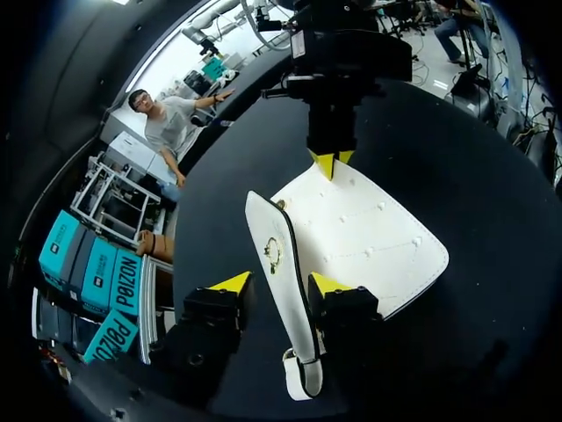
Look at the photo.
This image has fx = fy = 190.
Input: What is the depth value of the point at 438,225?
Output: about 0.4ft
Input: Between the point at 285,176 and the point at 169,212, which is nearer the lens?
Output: the point at 285,176
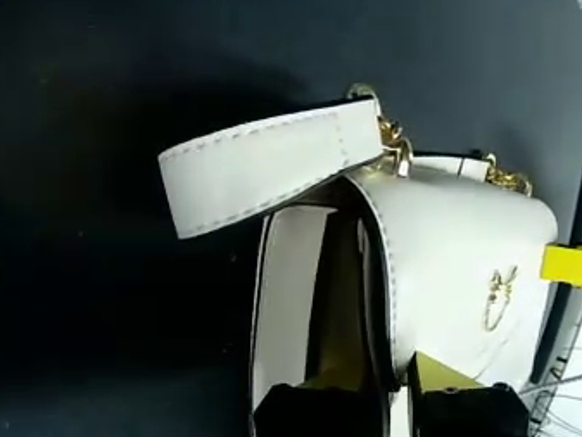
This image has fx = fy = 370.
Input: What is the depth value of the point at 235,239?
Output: about 0.4ft
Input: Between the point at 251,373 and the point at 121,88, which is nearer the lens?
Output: the point at 121,88
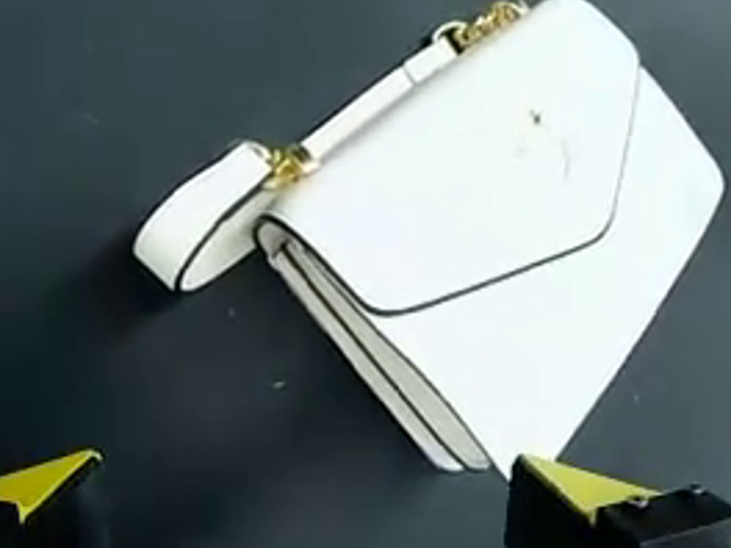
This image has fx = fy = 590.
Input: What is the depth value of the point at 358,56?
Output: about 0.9ft
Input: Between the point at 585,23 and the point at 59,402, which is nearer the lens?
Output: the point at 59,402
